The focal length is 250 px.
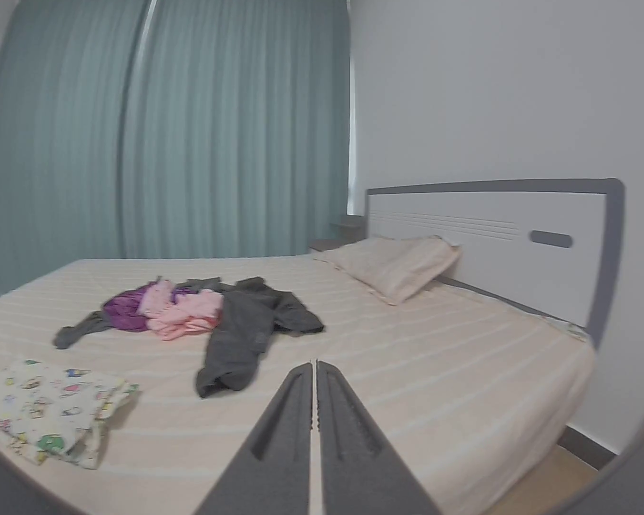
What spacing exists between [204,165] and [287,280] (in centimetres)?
113.4

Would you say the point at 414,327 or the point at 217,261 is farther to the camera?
the point at 217,261

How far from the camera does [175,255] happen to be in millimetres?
1639

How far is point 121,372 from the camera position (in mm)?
396

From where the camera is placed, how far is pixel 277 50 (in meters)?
1.546

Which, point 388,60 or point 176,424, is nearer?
point 176,424

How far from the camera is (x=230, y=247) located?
1779 mm

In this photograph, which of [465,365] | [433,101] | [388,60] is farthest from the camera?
[388,60]

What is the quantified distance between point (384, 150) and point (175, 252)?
1.646 metres

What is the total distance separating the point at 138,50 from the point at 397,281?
229.7 centimetres

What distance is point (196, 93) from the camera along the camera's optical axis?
4.692ft

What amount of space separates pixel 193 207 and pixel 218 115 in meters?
0.708

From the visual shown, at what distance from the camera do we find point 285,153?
177.2cm

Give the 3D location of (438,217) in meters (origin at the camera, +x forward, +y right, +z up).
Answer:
(1.096, 0.551, 0.179)

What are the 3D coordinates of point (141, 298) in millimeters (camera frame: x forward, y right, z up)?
(643, -550, -134)

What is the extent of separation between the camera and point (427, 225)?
117.3cm

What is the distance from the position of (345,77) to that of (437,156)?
1.295 m

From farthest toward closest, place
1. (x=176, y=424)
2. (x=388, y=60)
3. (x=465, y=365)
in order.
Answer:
1. (x=388, y=60)
2. (x=465, y=365)
3. (x=176, y=424)

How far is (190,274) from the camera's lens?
3.626ft

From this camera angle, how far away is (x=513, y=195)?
72.9 cm

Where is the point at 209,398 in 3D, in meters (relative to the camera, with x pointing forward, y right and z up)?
(0.388, -0.197, -0.257)

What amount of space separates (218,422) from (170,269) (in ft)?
3.450

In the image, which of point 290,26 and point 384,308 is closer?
point 384,308
